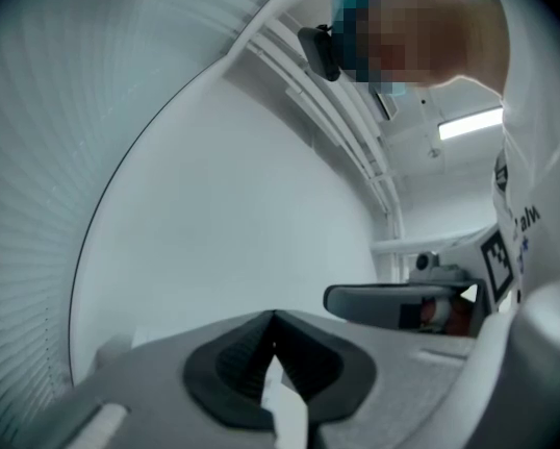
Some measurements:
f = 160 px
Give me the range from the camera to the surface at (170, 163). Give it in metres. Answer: 0.66 metres
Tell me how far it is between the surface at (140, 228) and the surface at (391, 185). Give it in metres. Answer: 3.11 metres
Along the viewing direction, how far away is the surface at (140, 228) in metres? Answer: 0.52 metres
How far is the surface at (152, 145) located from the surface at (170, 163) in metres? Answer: 0.13 metres
